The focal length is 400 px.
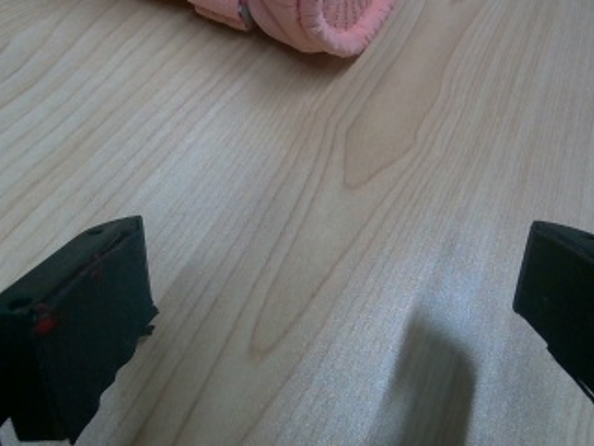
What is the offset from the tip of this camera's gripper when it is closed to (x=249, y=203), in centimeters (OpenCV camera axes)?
(-2.3, -1.3, 0.7)

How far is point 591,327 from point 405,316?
0.044 metres

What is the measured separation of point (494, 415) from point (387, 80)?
0.391ft

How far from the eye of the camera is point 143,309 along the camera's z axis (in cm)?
8.5

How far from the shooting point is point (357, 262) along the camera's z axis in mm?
115

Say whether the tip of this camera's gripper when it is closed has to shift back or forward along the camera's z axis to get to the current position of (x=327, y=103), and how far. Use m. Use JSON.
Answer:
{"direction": "forward", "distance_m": 0.033}

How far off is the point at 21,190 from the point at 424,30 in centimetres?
16.7

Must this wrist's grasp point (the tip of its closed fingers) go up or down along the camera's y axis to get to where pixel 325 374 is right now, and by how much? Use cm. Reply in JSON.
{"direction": "down", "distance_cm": 2.9}

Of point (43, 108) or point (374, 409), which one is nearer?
point (374, 409)

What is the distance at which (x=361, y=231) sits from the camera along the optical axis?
0.396 feet

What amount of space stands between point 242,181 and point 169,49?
66 mm

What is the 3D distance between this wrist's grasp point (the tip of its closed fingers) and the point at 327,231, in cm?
0.8

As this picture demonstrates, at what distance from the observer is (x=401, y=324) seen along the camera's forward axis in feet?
0.353

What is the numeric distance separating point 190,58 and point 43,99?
0.169 feet

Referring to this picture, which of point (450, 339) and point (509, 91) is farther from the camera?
point (509, 91)

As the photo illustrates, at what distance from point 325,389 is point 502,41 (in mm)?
171

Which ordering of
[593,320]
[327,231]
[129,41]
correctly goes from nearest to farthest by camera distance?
[593,320], [327,231], [129,41]

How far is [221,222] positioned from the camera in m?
0.116

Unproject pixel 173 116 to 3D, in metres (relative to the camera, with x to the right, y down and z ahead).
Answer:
(-0.041, -0.036, 0.134)

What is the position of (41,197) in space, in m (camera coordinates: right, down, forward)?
(-0.072, -0.007, 0.113)

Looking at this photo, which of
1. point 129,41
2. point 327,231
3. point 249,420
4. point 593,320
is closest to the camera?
point 593,320

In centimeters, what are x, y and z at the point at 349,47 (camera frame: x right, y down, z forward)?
(1.9, -6.4, 14.6)

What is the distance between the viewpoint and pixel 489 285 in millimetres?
117

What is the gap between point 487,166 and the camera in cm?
14.1

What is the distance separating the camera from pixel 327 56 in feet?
0.526

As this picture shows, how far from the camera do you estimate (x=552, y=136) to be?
0.503 feet

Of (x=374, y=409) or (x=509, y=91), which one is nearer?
(x=374, y=409)
